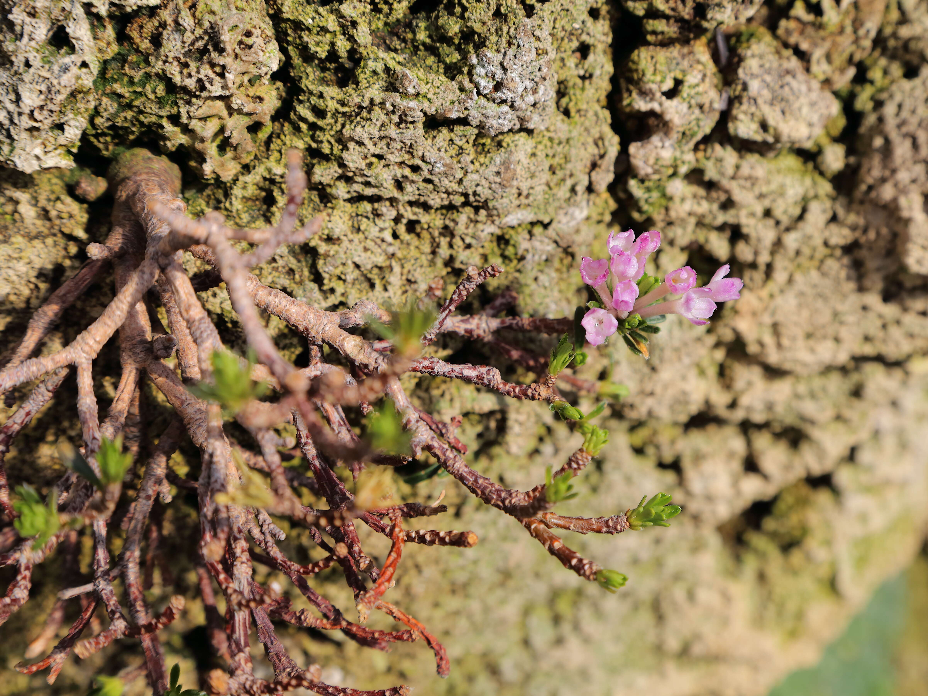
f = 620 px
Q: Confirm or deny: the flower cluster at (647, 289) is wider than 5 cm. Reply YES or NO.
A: NO.
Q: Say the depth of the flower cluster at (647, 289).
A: Roughly 12.3 cm.
